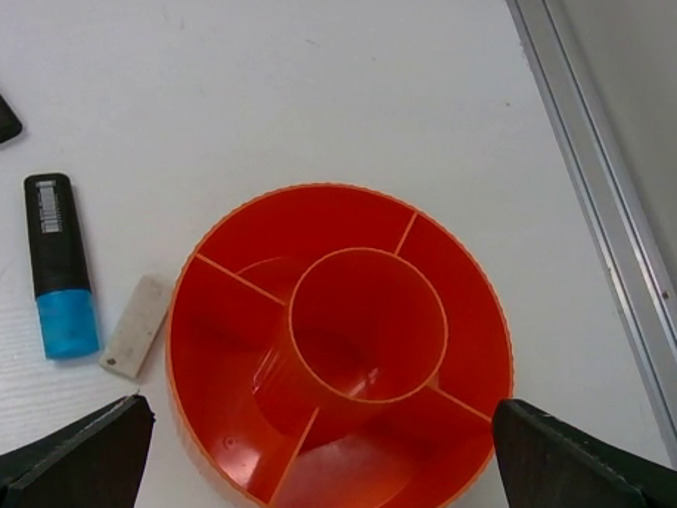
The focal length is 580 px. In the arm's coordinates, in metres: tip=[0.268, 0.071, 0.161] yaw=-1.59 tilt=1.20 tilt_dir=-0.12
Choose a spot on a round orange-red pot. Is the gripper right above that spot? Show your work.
Round orange-red pot: at (227, 451)
Where the gripper would land: (245, 469)
Error right in the image ≈ -0.010 m
Error up in the image ≈ 0.009 m
Image right, in the arm's axes = (cos(yaw), sin(yaw)) = (cos(-1.59), sin(-1.59)) = (-0.019, -1.000)
Image up, in the arm's axes = (-sin(yaw), cos(yaw)) = (1.000, -0.019)
Move = error right × image right + error up × image up = -0.010 × (-0.019, -1.000) + 0.009 × (1.000, -0.019) = (0.009, 0.010) m
New position = tip + move = (0.268, 0.071) + (0.009, 0.010) = (0.277, 0.081) m
Length of the move = √(0.009² + 0.010²) = 0.013 m
Lined up (within 0.02 m)? 0.013 < 0.02, so yes
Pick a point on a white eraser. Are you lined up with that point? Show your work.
White eraser: at (134, 325)
Where the gripper would land: (245, 469)
Error right in the image ≈ -0.061 m
Error up in the image ≈ 0.071 m
Image right, in the arm's axes = (cos(yaw), sin(yaw)) = (cos(-1.59), sin(-1.59)) = (-0.019, -1.000)
Image up, in the arm's axes = (-sin(yaw), cos(yaw)) = (1.000, -0.019)
Move = error right × image right + error up × image up = -0.061 × (-0.019, -1.000) + 0.071 × (1.000, -0.019) = (0.072, 0.060) m
New position = tip + move = (0.268, 0.071) + (0.072, 0.060) = (0.340, 0.131) m
Length of the move = √(0.072² + 0.060²) = 0.094 m
Lined up (within 0.02 m)? 0.094 ≥ 0.02, so no
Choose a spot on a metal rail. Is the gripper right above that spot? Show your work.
Metal rail: at (603, 216)
Where the gripper would land: (245, 469)
Error right in the image ≈ 0.267 m
Error up in the image ≈ 0.197 m
Image right, in the arm's axes = (cos(yaw), sin(yaw)) = (cos(-1.59), sin(-1.59)) = (-0.019, -1.000)
Image up, in the arm's axes = (-sin(yaw), cos(yaw)) = (1.000, -0.019)
Move = error right × image right + error up × image up = 0.267 × (-0.019, -1.000) + 0.197 × (1.000, -0.019) = (0.192, -0.271) m
New position = tip + move = (0.268, 0.071) + (0.192, -0.271) = (0.460, -0.200) m
Length of the move = √(0.192² + (-0.271)²) = 0.332 m
Lined up (within 0.02 m)? 0.332 ≥ 0.02, so no
